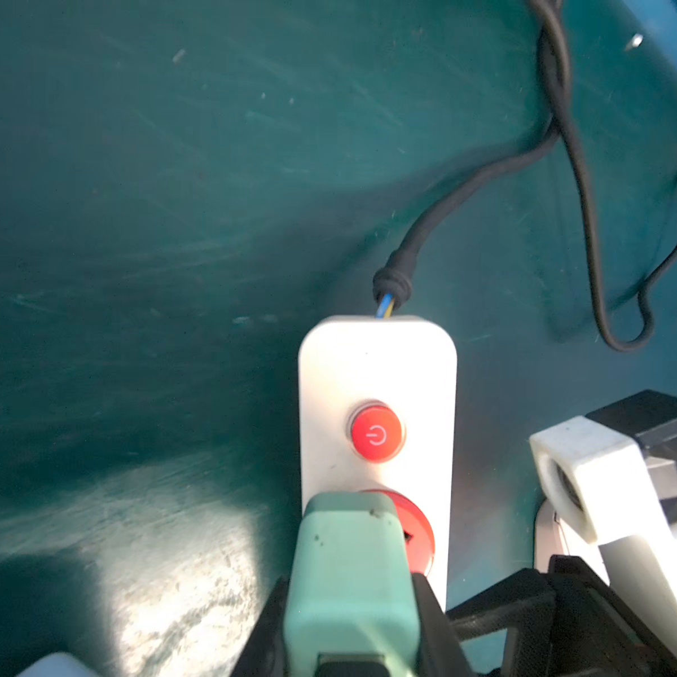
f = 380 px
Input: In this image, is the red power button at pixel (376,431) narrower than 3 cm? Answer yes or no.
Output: yes
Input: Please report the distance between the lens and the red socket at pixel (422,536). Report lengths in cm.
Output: I'd estimate 10.7 cm.
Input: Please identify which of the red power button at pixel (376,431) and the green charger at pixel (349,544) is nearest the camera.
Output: The green charger.
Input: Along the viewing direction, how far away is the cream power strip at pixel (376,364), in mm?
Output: Looks like 107 mm.
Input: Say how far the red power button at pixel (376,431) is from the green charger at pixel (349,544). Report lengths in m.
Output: Somewhere around 0.030 m.
